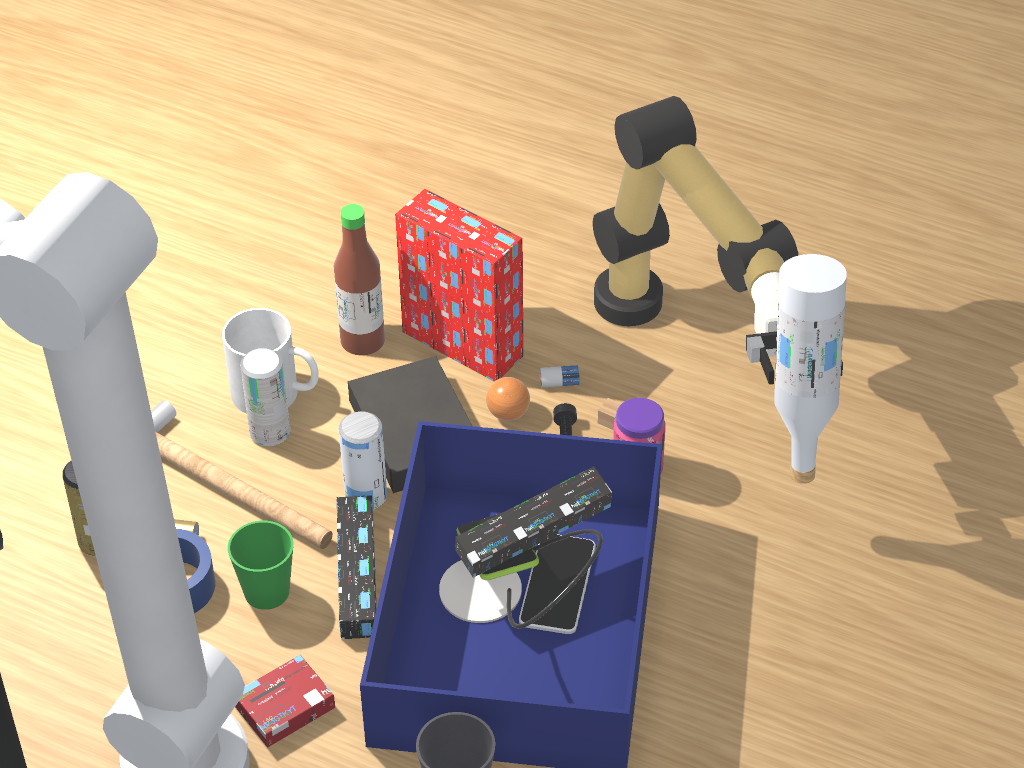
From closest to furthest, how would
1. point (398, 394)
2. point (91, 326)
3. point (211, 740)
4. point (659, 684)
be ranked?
point (91, 326)
point (211, 740)
point (659, 684)
point (398, 394)

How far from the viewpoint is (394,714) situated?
8.423ft

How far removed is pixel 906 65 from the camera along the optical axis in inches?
136.33

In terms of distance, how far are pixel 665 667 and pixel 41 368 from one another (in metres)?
0.947

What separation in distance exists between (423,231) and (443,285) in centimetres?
8.4

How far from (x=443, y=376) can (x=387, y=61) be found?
0.709 m

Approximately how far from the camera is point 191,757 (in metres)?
2.467

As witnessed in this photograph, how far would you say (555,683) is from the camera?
2.678 meters

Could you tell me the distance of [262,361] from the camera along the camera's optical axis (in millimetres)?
2860

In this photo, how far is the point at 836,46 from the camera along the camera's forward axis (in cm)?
349.6

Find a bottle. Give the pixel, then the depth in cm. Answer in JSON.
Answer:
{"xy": [358, 287], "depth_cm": 296.1}

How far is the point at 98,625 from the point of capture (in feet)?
9.010

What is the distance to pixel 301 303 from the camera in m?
3.122

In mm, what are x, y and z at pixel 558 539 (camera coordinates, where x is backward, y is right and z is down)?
(-2709, 55, 184)

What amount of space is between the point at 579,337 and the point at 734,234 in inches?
12.43

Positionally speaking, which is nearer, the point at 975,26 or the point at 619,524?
the point at 619,524

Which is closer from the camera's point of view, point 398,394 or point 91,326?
point 91,326

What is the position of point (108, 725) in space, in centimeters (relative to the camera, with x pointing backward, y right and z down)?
(-248.6, -43.9, 37.1)

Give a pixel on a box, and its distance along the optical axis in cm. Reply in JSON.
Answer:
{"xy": [356, 566], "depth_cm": 276.0}
